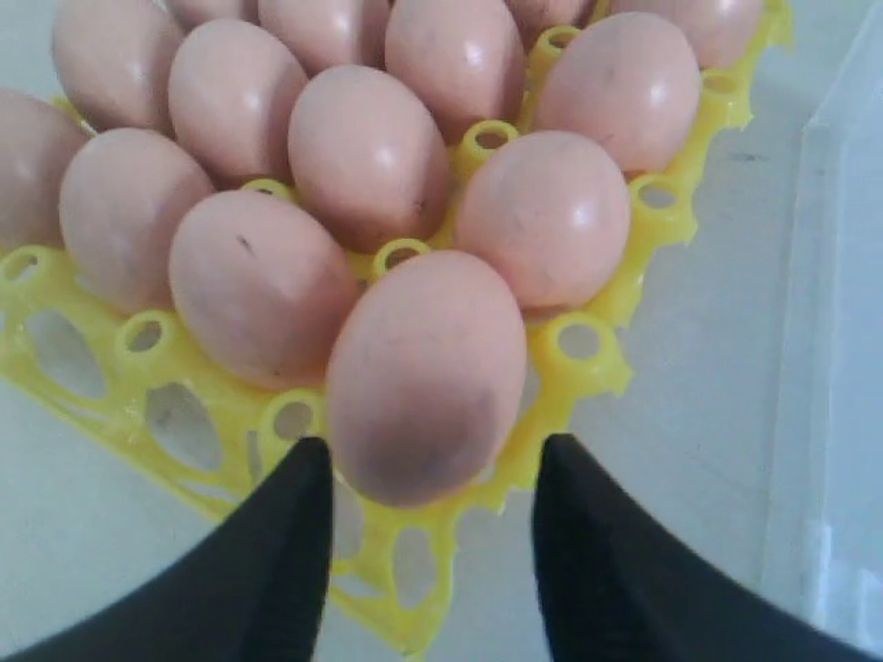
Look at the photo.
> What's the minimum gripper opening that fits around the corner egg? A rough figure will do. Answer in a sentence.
Edge to edge, the corner egg spans 0.04 meters.
